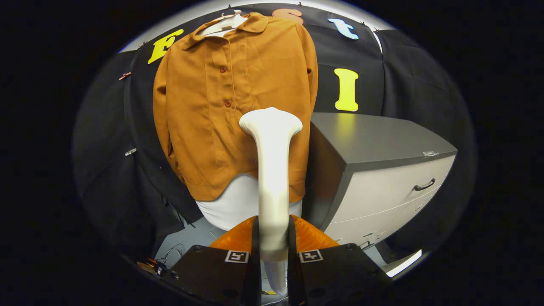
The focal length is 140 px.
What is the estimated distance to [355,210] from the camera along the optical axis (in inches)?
7.94

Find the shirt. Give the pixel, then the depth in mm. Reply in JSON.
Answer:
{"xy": [212, 110], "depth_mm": 269}

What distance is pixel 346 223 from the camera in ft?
0.757

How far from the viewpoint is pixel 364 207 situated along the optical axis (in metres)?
0.199

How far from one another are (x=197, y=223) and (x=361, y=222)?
1561 millimetres

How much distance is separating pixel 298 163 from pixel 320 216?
5.41 inches

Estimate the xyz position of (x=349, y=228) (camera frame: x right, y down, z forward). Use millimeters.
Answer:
(171, 187, 250)

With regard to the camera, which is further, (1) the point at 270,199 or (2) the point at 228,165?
(2) the point at 228,165

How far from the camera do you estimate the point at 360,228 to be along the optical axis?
259mm

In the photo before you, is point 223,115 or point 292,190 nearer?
point 223,115

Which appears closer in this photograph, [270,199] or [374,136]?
[270,199]

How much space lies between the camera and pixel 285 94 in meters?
0.259

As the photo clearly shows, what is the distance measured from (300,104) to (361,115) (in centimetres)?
26.4

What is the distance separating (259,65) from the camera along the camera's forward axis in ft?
0.751

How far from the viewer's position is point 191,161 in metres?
0.307

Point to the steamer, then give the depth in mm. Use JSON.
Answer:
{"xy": [272, 170], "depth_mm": 131}

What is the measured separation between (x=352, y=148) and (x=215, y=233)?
1.461m

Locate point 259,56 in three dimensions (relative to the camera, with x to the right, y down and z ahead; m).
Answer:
(-0.034, -0.252, 0.219)

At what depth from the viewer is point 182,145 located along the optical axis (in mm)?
288
